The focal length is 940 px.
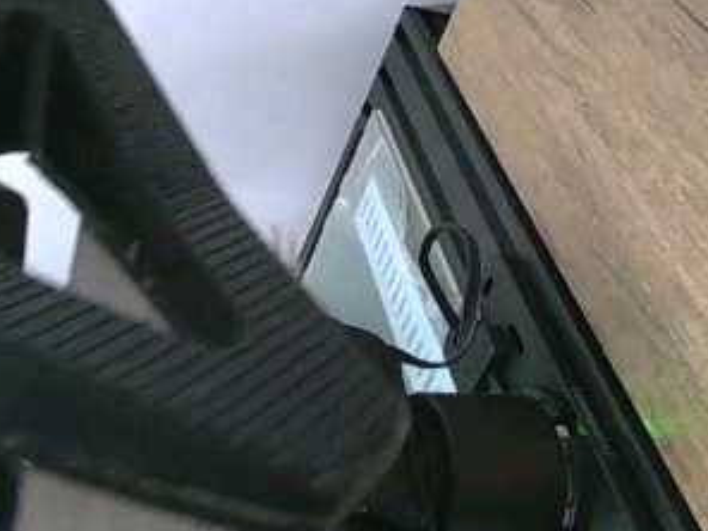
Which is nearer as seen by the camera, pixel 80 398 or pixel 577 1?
pixel 80 398

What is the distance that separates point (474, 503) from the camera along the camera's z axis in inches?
13.46

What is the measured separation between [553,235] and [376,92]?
22.7 centimetres

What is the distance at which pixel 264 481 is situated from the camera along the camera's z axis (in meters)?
0.068

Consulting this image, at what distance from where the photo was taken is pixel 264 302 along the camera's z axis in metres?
0.083

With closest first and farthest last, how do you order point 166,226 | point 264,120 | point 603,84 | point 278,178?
point 166,226 < point 603,84 < point 264,120 < point 278,178

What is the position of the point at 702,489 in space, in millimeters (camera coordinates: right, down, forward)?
(117, 75, 319)

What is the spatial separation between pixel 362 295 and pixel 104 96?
49.3cm

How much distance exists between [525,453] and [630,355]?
55mm

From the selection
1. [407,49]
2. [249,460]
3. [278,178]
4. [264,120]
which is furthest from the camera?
[278,178]

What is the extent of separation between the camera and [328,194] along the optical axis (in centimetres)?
66.1

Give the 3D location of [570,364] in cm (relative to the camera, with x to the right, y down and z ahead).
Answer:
(8.8, 4.0, 38.4)

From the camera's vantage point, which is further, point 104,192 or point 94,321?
point 104,192

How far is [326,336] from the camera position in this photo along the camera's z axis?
0.272 feet

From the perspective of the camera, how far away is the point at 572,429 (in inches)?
14.50

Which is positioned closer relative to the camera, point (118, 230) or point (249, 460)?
point (249, 460)

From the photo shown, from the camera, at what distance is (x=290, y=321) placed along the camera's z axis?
0.271ft

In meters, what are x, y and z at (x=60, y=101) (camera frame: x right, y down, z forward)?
(-0.033, -0.019, 0.104)

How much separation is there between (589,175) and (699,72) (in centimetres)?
6.9

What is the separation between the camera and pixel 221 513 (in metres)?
0.069

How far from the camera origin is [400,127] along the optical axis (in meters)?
0.564

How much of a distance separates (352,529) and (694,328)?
0.447 feet

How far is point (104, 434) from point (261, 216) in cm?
61.1
